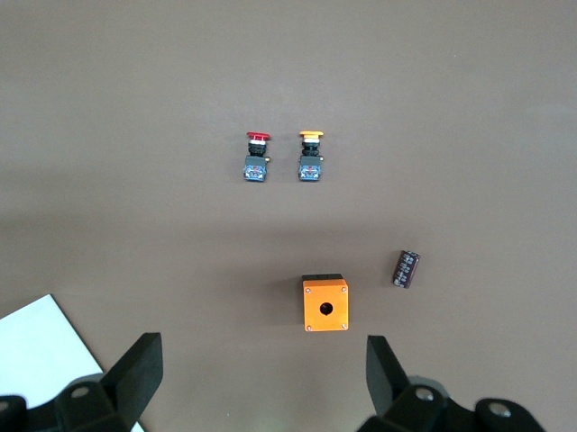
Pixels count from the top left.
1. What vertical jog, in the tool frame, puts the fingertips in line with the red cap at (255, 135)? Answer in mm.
Move the gripper 144mm up.
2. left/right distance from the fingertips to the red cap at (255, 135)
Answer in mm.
That's 41mm left.
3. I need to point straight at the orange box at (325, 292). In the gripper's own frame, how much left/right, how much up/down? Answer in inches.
Move the gripper 2.8in right and 4.3in down.
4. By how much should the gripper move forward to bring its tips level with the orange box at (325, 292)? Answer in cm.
Approximately 39.5cm.
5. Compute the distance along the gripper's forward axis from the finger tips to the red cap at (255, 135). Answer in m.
Close to 0.411m.
